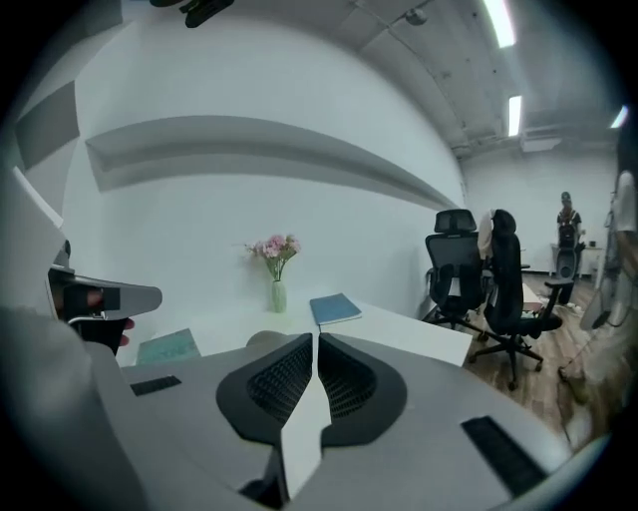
- The spot at 430,251 — depth? A rough figure will do.
- About 1172 mm.
- Need depth of the spot at 283,332 from the camera. A rough figure will do.
- About 417 mm.
- Which is closer: the spot at 420,180, the spot at 279,255?
- The spot at 279,255.
- Identify the one closer to the camera: the spot at 421,272 or the spot at 284,244.
- The spot at 284,244.
- From where this photo was taken, how far away is the spot at 243,328? A rough figure will do.
- About 447 mm.
- Based on this photo, what's the distance between the spot at 420,180 and the spot at 421,272? A rough figure will do.
- About 913 mm.
- Measure how far the spot at 284,244 and the spot at 279,255 are from each other. A rough figure will do.
- About 43 mm.
- Please estimate how far the spot at 430,251 lies from the spot at 283,332. A rough figure will do.
- About 1374 mm.
